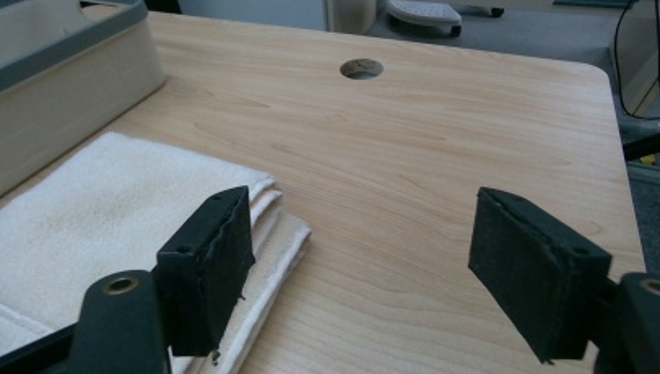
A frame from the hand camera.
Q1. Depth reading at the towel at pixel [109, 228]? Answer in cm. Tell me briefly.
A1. 19.8 cm or so.

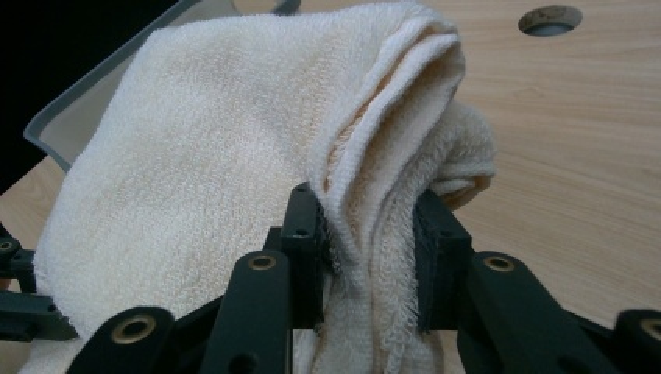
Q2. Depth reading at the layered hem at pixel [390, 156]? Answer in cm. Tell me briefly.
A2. 8.7 cm or so.

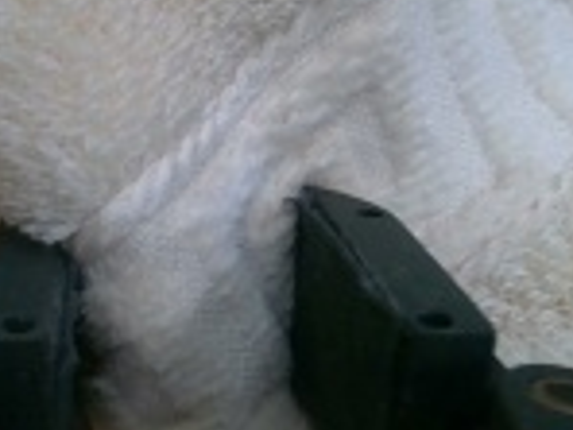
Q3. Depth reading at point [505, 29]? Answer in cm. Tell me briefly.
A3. 11.1 cm or so.

